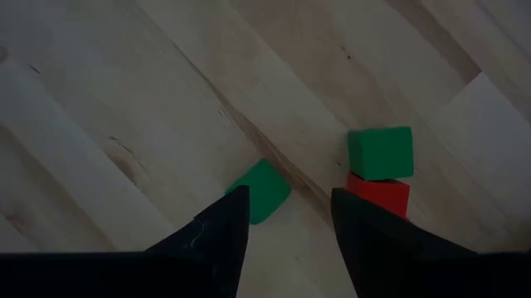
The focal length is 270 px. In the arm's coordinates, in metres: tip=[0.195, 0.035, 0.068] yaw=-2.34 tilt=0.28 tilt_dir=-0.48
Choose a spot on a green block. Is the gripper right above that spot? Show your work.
Green block: pixel (261, 189)
Going straight down, the gripper lands at: (292, 165)
Offset right in the picture ≈ -0.020 m
Offset up in the picture ≈ -0.014 m
Picture right, in the arm's axes = (cos(yaw), sin(yaw)) = (cos(-2.34), sin(-2.34)) = (-0.696, -0.718)
Picture up, in the arm's axes = (-sin(yaw), cos(yaw)) = (0.718, -0.696)
Move = offset right · picture right + offset up · picture up = -0.020 · (-0.696, -0.718) + (-0.014) · (0.718, -0.696) = (0.004, 0.024) m
Target = tip + move = (0.195, 0.035) + (0.004, 0.024) = (0.199, 0.059) m
Distance to move = √(0.004² + 0.024²) = 0.024 m
Lined up (within 0.02 m)? 0.024 ≥ 0.02, so no
